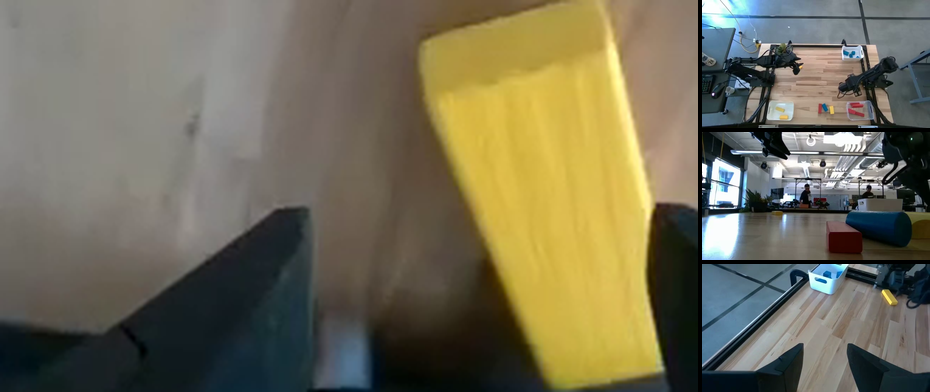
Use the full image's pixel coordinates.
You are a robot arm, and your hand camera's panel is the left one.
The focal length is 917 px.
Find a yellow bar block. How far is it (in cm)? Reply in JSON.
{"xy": [550, 187], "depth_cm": 15.3}
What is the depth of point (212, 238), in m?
0.184
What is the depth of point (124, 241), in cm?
18.3
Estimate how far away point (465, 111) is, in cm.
14.0
